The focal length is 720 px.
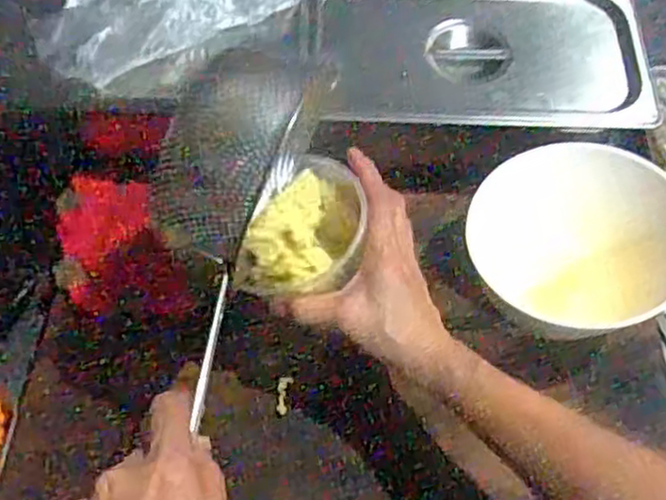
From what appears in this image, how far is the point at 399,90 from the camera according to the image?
64.5cm

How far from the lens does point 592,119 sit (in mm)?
610

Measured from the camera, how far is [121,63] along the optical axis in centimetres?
61.6

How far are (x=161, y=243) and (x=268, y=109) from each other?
5.86 inches

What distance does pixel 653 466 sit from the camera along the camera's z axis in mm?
369

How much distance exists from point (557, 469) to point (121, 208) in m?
0.413

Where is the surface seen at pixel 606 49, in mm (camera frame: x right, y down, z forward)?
(244, -179, 622)

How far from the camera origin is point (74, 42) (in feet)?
2.015

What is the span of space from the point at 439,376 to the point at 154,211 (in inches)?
12.07

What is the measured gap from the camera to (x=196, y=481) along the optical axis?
1.100ft

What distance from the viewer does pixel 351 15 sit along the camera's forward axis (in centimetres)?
64.6

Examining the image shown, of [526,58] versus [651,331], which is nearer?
[651,331]

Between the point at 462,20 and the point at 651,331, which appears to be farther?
the point at 462,20

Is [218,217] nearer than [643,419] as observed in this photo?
No

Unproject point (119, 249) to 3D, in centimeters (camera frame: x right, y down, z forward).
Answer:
(-17.9, -0.1, 62.8)

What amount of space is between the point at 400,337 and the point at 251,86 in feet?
0.978

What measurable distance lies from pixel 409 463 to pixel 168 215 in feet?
0.940

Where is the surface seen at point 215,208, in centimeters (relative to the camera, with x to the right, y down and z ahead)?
(-10.0, -3.6, 63.0)

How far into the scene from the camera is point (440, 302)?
617mm

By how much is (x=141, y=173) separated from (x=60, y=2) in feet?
0.549

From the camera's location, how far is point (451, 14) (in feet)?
2.085
